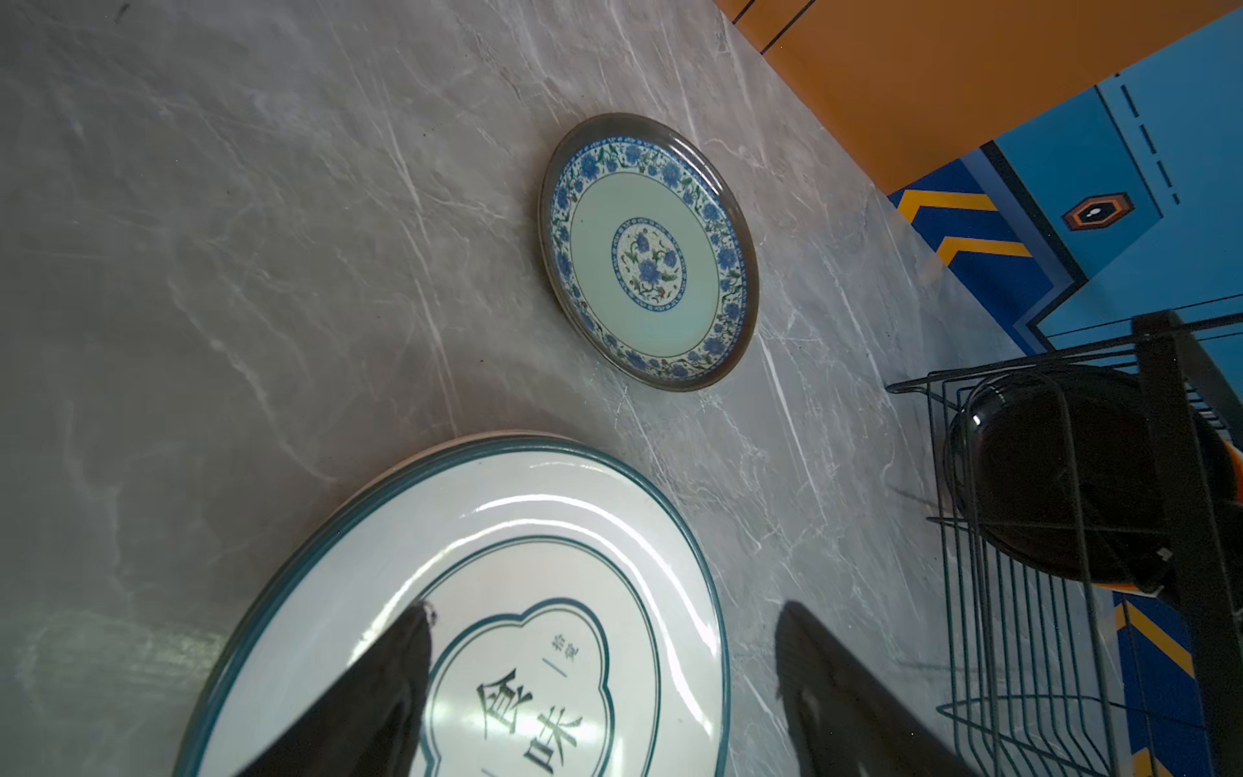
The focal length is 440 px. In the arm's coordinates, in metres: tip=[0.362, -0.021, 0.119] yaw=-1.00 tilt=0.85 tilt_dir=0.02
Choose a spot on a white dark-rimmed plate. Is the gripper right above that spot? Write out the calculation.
White dark-rimmed plate: pixel (550, 557)
Spot straight below the gripper: (494, 577)
Error right in the image ≈ 0.022 m
Error up in the image ≈ 0.005 m
Image right, in the arm's axes = (cos(yaw), sin(yaw)) = (cos(-1.00), sin(-1.00)) = (0.540, -0.841)
Image up, in the arm's axes = (-sin(yaw), cos(yaw)) = (0.841, 0.540)
Move = error right * image right + error up * image up = 0.022 * (0.540, -0.841) + 0.005 * (0.841, 0.540) = (0.016, -0.016) m
Goal = tip + move = (0.362, -0.021) + (0.016, -0.016) = (0.378, -0.037) m
Distance to move = sqrt(0.016^2 + (-0.016)^2) = 0.023 m
Lined up (within 0.02 m)? 0.023 >= 0.02, so no
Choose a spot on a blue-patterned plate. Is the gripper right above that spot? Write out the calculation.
Blue-patterned plate: pixel (649, 254)
Spot straight below the gripper: (494, 577)
Error right in the image ≈ 0.095 m
Error up in the image ≈ 0.158 m
Image right, in the arm's axes = (cos(yaw), sin(yaw)) = (cos(-1.00), sin(-1.00)) = (0.540, -0.841)
Image up, in the arm's axes = (-sin(yaw), cos(yaw)) = (0.841, 0.540)
Move = error right * image right + error up * image up = 0.095 * (0.540, -0.841) + 0.158 * (0.841, 0.540) = (0.184, 0.005) m
Goal = tip + move = (0.362, -0.021) + (0.184, 0.005) = (0.546, -0.016) m
Distance to move = sqrt(0.184^2 + 0.005^2) = 0.184 m
Lined up (within 0.02 m)? 0.184 >= 0.02, so no
